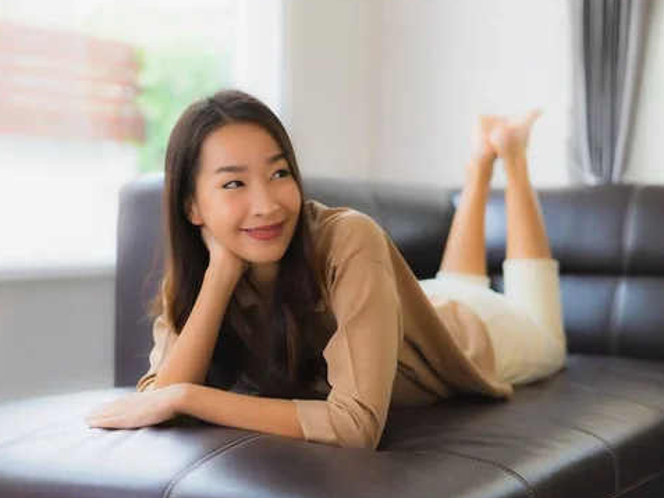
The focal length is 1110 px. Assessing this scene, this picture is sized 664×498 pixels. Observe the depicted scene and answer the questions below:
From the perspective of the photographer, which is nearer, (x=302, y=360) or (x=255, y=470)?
(x=255, y=470)

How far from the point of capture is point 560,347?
2.75 meters

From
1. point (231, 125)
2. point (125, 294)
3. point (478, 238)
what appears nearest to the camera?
point (231, 125)

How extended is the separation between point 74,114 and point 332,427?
5.66 feet

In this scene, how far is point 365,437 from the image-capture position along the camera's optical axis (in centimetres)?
175

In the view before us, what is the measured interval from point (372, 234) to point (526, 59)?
2279 mm

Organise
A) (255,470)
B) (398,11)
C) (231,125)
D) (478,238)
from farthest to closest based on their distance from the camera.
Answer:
1. (398,11)
2. (478,238)
3. (231,125)
4. (255,470)

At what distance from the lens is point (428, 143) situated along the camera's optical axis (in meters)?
4.25

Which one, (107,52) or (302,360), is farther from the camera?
(107,52)

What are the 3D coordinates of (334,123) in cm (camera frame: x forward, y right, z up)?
(414, 1, 47)

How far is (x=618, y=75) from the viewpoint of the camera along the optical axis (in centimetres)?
370

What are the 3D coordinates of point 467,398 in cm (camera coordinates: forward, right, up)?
(230, 28, -31)

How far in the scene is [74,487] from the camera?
5.22 feet

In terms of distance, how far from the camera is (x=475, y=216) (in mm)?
3093

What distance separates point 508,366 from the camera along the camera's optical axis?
8.37 feet

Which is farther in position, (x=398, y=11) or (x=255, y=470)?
(x=398, y=11)

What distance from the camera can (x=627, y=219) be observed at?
3.10 meters

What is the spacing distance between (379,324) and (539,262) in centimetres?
123

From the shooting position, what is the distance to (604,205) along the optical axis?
314cm

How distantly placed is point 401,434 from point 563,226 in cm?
140

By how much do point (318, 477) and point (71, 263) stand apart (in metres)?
1.72

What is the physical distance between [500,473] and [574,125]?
2.35m

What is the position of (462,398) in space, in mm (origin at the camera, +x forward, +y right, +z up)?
(2302, 272, -311)
